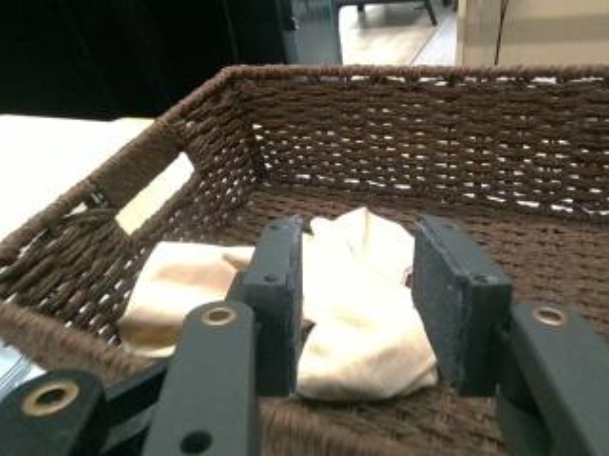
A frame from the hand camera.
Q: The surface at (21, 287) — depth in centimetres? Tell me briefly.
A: Close to 21.9 centimeters.
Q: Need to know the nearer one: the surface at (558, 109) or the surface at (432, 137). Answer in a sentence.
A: The surface at (558, 109) is nearer the lens.
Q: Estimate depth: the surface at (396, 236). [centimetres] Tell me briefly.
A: Approximately 31.9 centimeters.
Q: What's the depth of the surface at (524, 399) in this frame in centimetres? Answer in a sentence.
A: I'd say 6.7 centimeters.
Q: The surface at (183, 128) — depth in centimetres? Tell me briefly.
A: Approximately 31.1 centimeters.
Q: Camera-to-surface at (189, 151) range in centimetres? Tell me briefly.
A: Somewhere near 31.9 centimeters.
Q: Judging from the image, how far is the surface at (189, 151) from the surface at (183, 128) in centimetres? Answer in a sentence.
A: I'd say 1.8 centimeters.
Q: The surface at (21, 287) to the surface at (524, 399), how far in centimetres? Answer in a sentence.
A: I'd say 23.7 centimeters.
